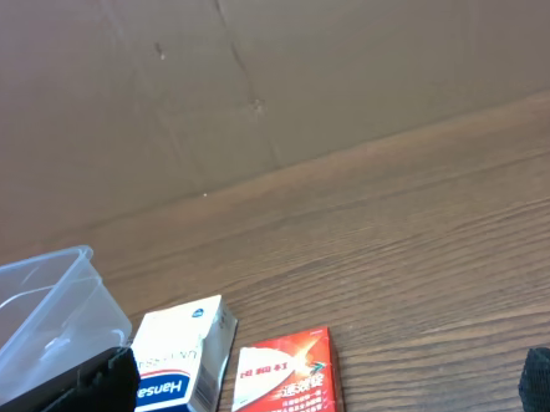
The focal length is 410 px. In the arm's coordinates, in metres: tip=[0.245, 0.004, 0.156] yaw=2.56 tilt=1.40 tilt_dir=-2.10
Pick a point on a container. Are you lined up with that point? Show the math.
Container: at (35, 318)
Where the gripper would land if lowered vertically: below the image
Gap right in the image ≈ -0.262 m
Gap up in the image ≈ 0.157 m
Image right, in the arm's axes = (cos(yaw), sin(yaw)) = (cos(2.56), sin(2.56)) = (-0.836, 0.549)
Image up, in the arm's axes = (-sin(yaw), cos(yaw)) = (-0.549, -0.836)
Move = gap right * image right + gap up * image up = -0.262 * (-0.836, 0.549) + 0.157 * (-0.549, -0.836) = (0.133, -0.275) m
Target = tip + move = (0.245, 0.004) + (0.133, -0.275) = (0.378, -0.271) m
Distance to move = sqrt(0.133^2 + (-0.275)^2) = 0.305 m
Lined up (within 0.02 m)? 0.305 >= 0.02, so no
